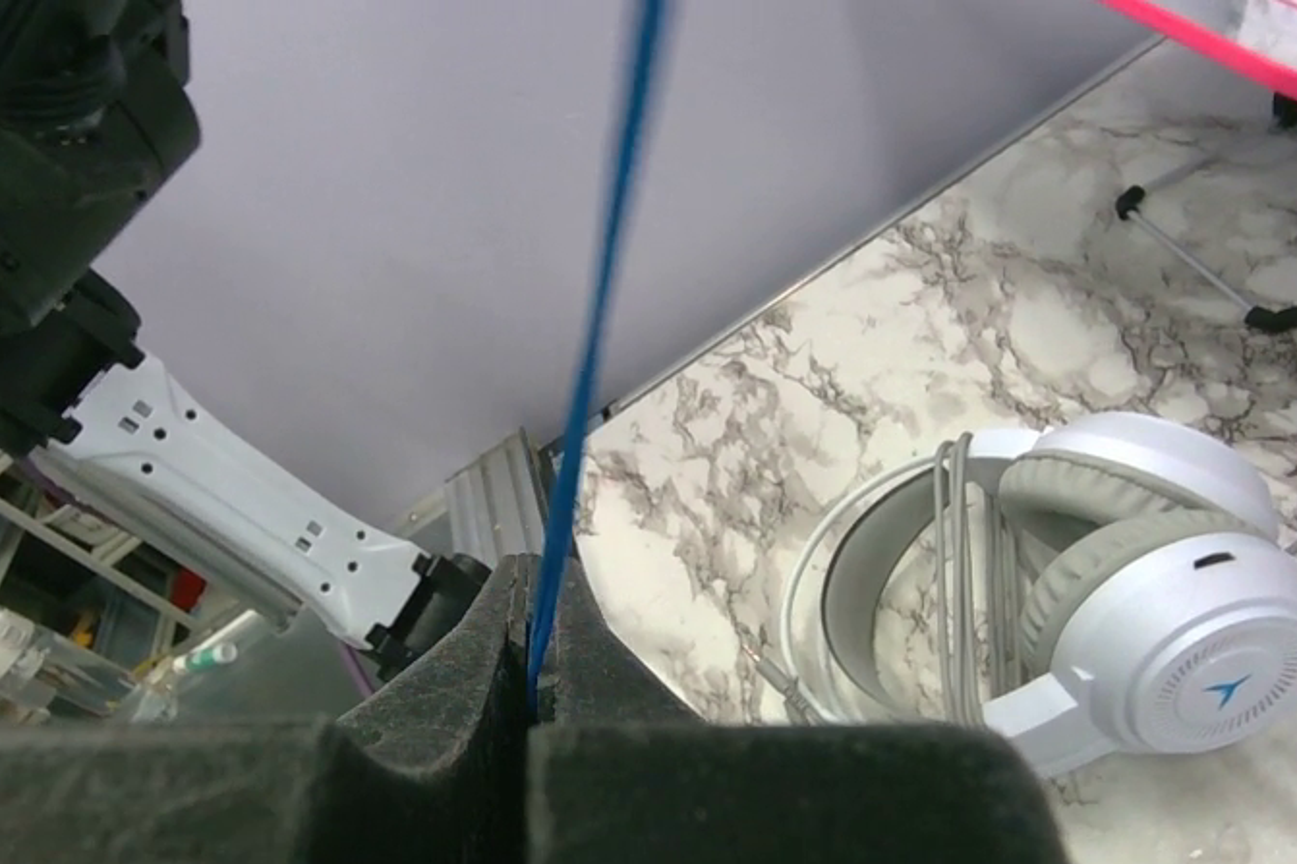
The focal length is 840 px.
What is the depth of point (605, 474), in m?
0.694
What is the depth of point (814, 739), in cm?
3.3
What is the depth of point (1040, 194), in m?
0.601
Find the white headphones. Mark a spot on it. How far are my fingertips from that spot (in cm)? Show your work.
Where the fingertips would meet: pixel (547, 576), depth ≈ 14.9 cm
White headphones: pixel (1172, 623), depth ≈ 29.7 cm
Forward = object depth - fingertip depth = 29.7 - 14.9 = 14.8 cm
Right of the fingertips ≈ 21.9 cm
Down from the fingertips ≈ 3.6 cm
Distance = sqrt(forward^2 + right^2 + down^2) = sqrt(14.8^2 + 21.9^2 + 3.6^2) = 26.7 cm
